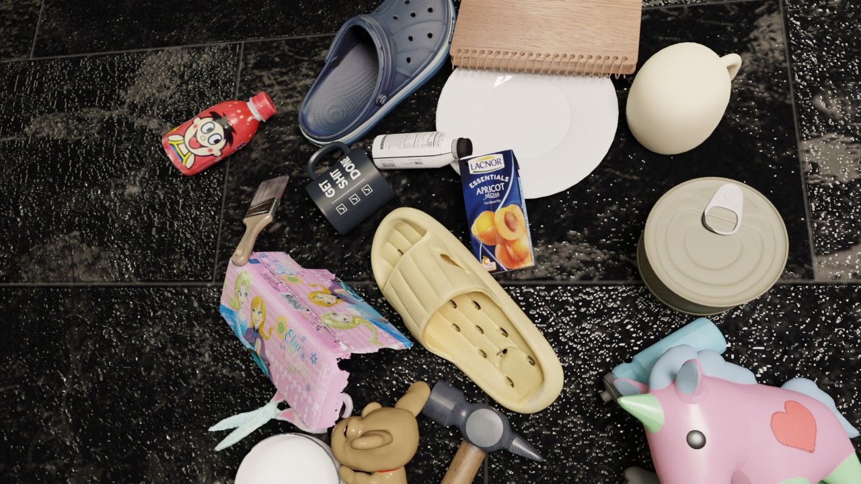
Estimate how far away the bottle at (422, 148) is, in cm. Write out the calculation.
Edge pixels: (371, 152), (472, 148)
Real size across the view: about 11.6 cm
Apparent size = sqrt((472 - 371)^2 + (152 - 148)^2) = 101 px
Focal length: about 620 px
Distance = focal length * real size / apparent size = 620 * 11.6 / 101 = 71.2 cm
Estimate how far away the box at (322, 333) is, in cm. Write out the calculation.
Edge pixels: (228, 265), (347, 382)
Real size across the view: about 17.9 cm
Apparent size = sqrt((347 - 228)^2 + (382 - 265)^2) = 167 px
Distance = focal length * real size / apparent size = 620 * 17.9 / 167 = 66.5 cm
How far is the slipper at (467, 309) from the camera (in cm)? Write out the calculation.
Edge pixels: (379, 223), (547, 407)
Real size across the view: about 25.5 cm
Apparent size = sqrt((547 - 379)^2 + (407 - 223)^2) = 249 px
Distance = focal length * real size / apparent size = 620 * 25.5 / 249 = 63.5 cm
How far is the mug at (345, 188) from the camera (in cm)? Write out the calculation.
Edge pixels: (318, 149), (369, 216)
Real size across the view: about 9.7 cm
Apparent size = sqrt((369 - 318)^2 + (216 - 149)^2) = 84 px
Distance = focal length * real size / apparent size = 620 * 9.7 / 84 = 71.6 cm
